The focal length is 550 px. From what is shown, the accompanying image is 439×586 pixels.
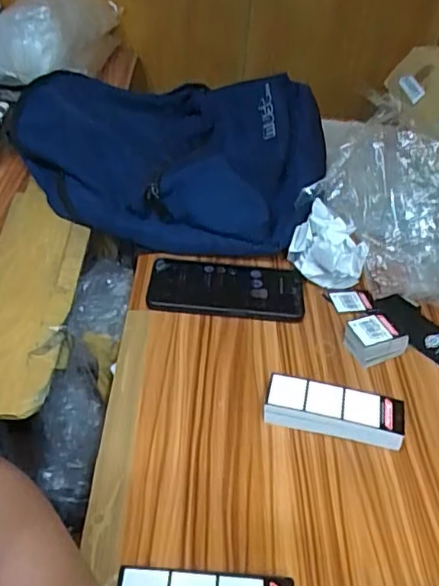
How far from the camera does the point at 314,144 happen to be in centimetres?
81.0

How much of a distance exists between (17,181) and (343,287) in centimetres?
45.9

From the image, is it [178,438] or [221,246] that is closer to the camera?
[178,438]

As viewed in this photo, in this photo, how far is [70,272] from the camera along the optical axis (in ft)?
2.086

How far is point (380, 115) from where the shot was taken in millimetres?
622

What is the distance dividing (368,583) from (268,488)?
9.9cm

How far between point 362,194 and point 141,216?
0.846 feet

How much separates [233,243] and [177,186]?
0.092m

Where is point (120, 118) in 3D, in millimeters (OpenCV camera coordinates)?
(-142, -249, 793)

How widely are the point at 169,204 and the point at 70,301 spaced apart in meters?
0.162

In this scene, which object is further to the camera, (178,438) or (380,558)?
(178,438)

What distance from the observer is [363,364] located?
1.825 feet

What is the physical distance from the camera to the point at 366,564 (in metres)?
0.416

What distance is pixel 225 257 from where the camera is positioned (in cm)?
65.6

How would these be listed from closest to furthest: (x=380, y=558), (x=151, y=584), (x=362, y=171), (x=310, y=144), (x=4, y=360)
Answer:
(x=151, y=584)
(x=380, y=558)
(x=4, y=360)
(x=362, y=171)
(x=310, y=144)

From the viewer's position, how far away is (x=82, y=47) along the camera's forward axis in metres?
0.941

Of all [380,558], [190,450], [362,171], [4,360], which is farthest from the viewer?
[362,171]

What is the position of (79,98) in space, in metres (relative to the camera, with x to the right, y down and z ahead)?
(-0.201, -0.279, 0.799)

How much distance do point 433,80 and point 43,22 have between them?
0.611 meters

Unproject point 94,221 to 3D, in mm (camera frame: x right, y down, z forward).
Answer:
(-156, -90, 694)

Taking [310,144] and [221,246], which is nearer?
[221,246]

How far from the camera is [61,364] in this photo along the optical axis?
542 millimetres

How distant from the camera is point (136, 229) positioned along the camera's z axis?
0.649 meters
